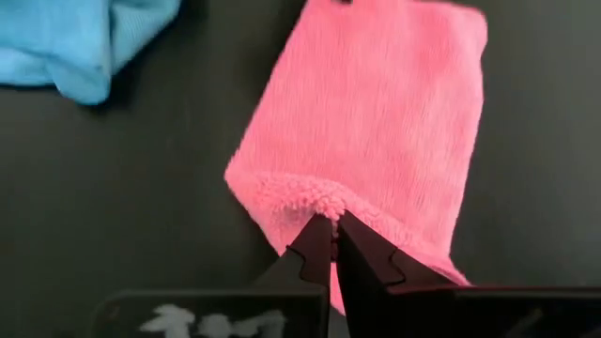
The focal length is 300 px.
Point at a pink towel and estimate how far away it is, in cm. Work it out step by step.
Pixel: (358, 145)
Edge pixels: (249, 126), (473, 145)
Size in the image = √((473 − 249)² + (145 − 126)²) = 225 px
Real size ≈ 15.7 cm
Depth = focal length × real size ÷ size in the image = 300 × 15.7 ÷ 225 = 20.9 cm
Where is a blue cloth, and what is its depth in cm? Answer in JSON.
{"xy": [71, 40], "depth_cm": 17.9}
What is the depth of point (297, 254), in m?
0.070
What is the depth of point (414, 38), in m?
0.221
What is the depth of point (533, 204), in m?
0.215
